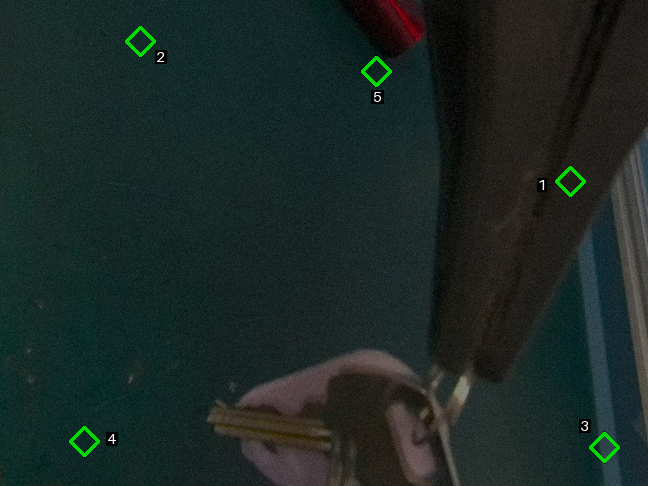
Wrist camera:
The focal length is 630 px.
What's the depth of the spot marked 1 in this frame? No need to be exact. 8 cm.
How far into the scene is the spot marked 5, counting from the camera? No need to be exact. 56 cm.
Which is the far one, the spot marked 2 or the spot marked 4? The spot marked 2.
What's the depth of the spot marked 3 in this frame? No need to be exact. 64 cm.
